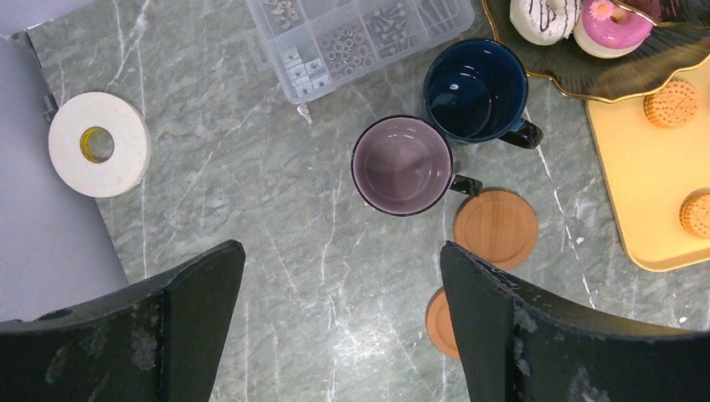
Compute the depth of pixel (578, 250) in camera coordinates. Report lengths in millimeters. Reply in plain English.
Pixel (578, 250) has a depth from the camera of 397 mm.
For pixel (375, 286) and pixel (450, 162), whose distance to the camera is larger? Reply in plain English.
From the camera's viewpoint, the farther of pixel (375, 286) and pixel (450, 162) is pixel (375, 286).
is pixel (364, 50) nearer to camera compared to pixel (170, 266)
Yes.
depth of pixel (422, 340)
Report lengths in millimeters. Reply in plain English.
The photo places pixel (422, 340) at a depth of 417 mm.
How far is pixel (378, 326) from me, looking through this camera? Report lengths in millimeters. Reply in plain English.
Relative to the camera, pixel (378, 326) sits at a depth of 419 mm.
How far apart, point to point, are pixel (378, 326) and pixel (450, 162)? Report lengths in millimeters. Reply in plain English.
The estimated distance from pixel (450, 162) to pixel (378, 326) is 213 mm.
